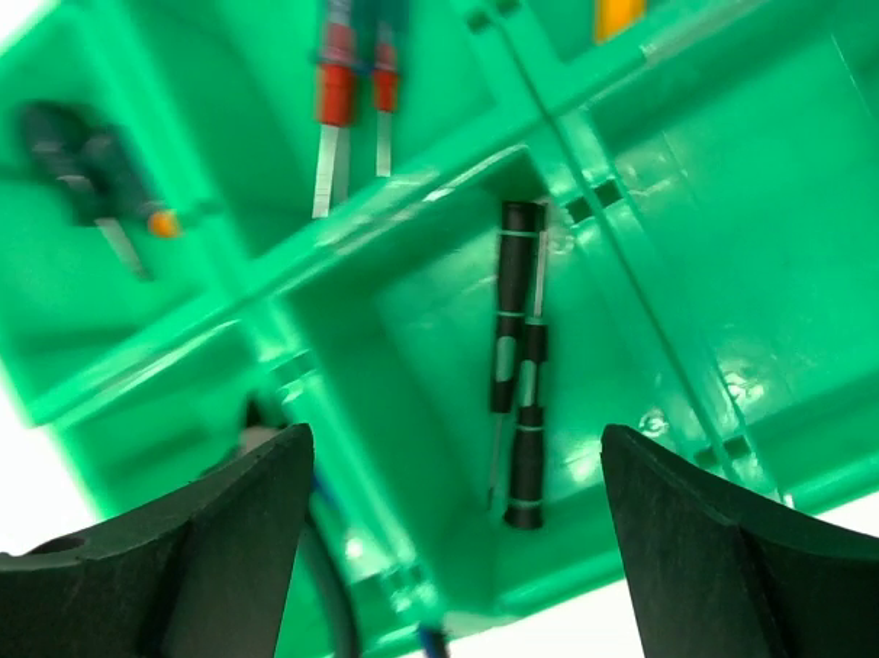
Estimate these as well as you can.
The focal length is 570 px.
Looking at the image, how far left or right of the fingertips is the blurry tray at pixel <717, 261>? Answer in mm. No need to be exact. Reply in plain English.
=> My estimate is 110 mm right.
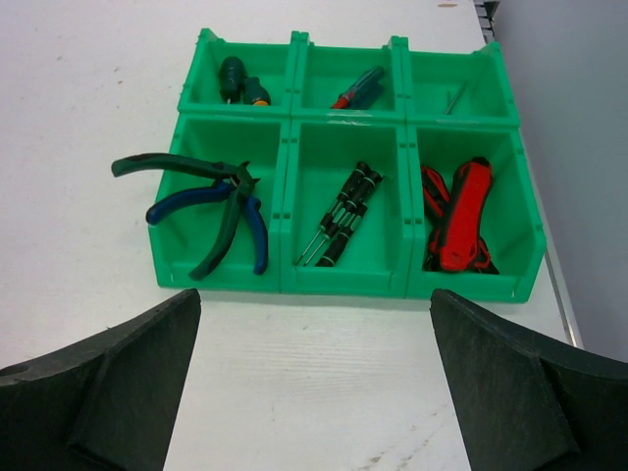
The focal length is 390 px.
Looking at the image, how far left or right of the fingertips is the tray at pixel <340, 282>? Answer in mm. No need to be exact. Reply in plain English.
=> My estimate is 24 mm right.
